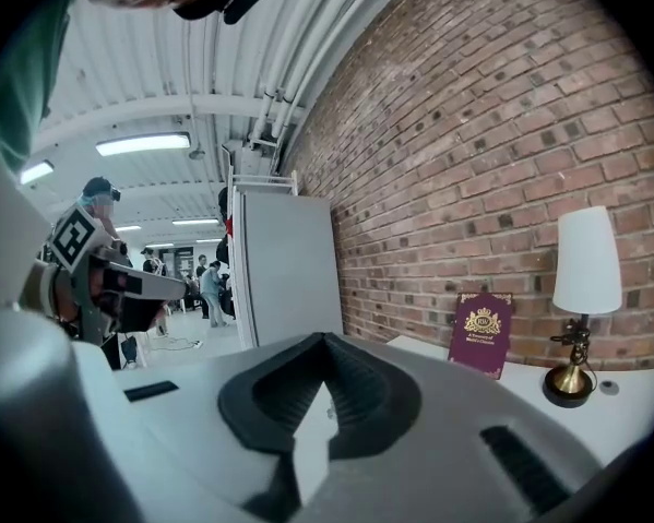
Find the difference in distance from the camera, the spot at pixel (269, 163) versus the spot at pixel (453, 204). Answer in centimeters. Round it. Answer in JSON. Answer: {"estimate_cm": 152}
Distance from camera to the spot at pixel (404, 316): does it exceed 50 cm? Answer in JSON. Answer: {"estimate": true}
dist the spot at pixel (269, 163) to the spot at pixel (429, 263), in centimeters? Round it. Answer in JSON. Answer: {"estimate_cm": 227}
